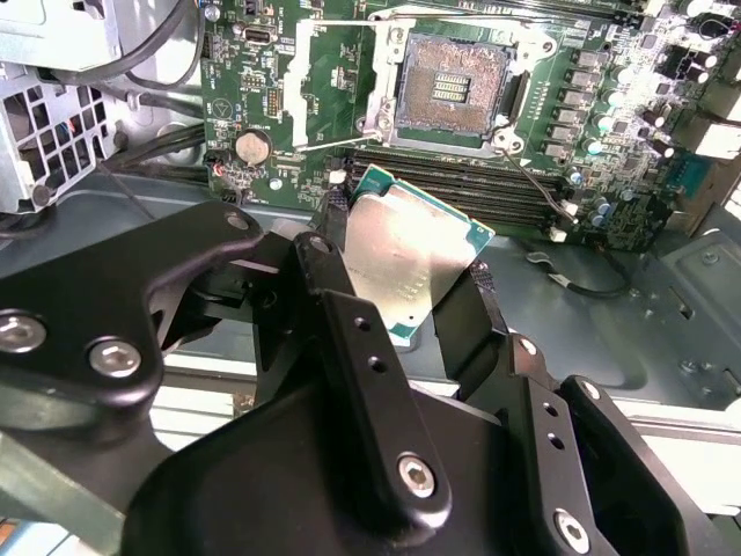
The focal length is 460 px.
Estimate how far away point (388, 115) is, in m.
0.267
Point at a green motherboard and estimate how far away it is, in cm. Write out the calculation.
Pixel: (322, 89)
Endpoints: (206, 125), (712, 125)
Span in the image = 712 - 206 = 506 px
Physical span ~ 28.7 cm
Distance = focal length * physical span / span in the image = 460 * 28.7 / 506 = 26.1 cm
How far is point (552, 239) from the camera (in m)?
0.297
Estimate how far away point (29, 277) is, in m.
0.067
